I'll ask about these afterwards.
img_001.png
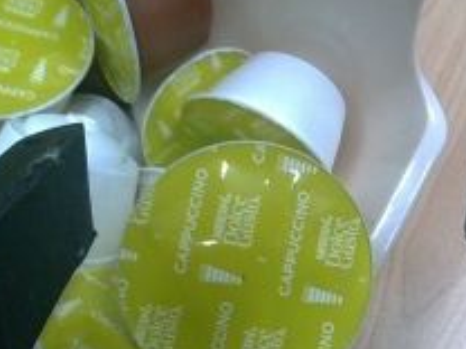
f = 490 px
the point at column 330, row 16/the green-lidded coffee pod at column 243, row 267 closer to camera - The green-lidded coffee pod at column 243, row 267.
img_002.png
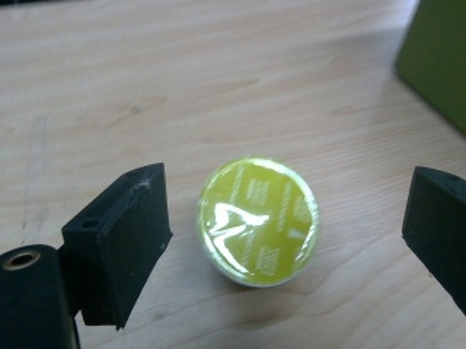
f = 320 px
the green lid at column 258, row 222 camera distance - 128mm.
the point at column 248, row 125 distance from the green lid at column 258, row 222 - 98mm.
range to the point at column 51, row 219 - 173mm.
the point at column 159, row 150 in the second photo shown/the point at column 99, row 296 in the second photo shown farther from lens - The point at column 159, row 150 in the second photo shown.
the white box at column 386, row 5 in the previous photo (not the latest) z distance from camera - 126mm.
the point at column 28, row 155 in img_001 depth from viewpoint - 83mm.
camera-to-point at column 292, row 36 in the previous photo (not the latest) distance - 148mm.
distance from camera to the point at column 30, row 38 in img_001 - 143mm.
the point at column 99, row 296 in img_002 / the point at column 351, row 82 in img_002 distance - 227mm.
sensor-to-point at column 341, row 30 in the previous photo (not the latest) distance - 139mm.
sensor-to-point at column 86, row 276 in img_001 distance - 102mm.
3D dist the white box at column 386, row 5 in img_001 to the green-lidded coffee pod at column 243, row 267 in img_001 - 78mm.
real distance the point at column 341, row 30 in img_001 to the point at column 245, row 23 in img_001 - 32mm.
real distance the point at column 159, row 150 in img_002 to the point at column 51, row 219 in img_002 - 69mm.
